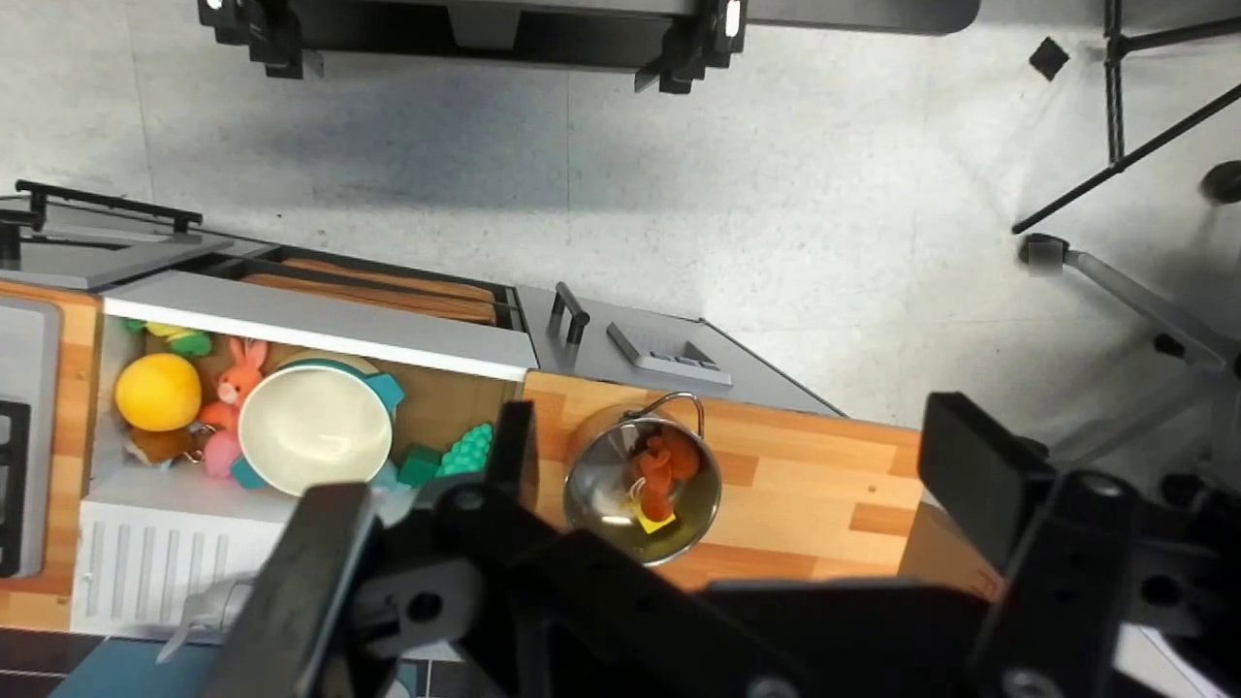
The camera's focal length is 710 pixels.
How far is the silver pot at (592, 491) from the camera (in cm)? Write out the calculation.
True size ≈ 12.5 cm
Opposite edges: (614, 423), (677, 556)
Apparent size = √((677 - 614)² + (556 - 423)²) = 147 px
Depth = focal length × true size / apparent size = 710 × 12.5 / 147 = 60.4 cm
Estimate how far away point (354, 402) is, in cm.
66.4
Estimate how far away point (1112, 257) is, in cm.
132.1
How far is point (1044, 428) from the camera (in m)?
1.38
